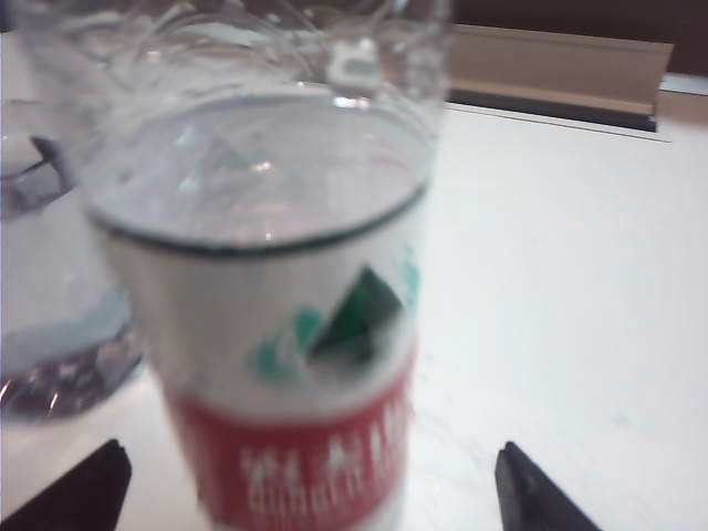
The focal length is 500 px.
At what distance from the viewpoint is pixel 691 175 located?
373mm

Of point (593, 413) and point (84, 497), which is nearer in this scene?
point (84, 497)

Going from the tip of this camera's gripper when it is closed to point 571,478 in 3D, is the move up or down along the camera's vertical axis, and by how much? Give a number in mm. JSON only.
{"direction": "down", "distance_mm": 38}

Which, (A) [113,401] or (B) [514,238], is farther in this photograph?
(B) [514,238]

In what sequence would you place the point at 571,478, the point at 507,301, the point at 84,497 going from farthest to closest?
the point at 507,301 > the point at 571,478 > the point at 84,497

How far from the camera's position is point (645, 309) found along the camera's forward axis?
0.819 ft

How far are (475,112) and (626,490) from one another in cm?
38.9

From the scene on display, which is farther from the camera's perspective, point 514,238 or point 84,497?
point 514,238

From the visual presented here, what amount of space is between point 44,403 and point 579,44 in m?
0.537

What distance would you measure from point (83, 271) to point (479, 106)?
1.391ft

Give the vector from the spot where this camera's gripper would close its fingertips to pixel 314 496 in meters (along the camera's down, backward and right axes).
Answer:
(0.013, -0.013, -0.001)

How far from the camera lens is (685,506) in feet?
0.549

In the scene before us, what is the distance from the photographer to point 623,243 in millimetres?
298

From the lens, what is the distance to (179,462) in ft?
0.597

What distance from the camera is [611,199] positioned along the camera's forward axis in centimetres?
34.2

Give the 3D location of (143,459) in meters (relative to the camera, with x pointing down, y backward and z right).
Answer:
(0.071, -0.183, -0.079)

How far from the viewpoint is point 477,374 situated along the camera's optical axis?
0.215 m

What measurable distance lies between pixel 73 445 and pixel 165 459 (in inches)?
1.44

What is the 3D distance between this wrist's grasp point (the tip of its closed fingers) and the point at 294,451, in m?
0.005

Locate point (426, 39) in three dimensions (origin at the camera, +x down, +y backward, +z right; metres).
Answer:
(-0.247, -0.555, 0.073)

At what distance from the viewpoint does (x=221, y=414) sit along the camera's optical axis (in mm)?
94

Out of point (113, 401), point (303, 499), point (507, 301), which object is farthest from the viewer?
point (507, 301)

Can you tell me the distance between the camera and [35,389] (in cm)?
18.5

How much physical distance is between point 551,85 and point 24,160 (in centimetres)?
49.8

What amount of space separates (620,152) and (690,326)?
0.701ft

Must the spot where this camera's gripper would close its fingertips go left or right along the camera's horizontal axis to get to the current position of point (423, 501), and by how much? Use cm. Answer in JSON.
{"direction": "right", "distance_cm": 3.0}

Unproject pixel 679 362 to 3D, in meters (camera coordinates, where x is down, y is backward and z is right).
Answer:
(0.043, -0.221, 0.140)
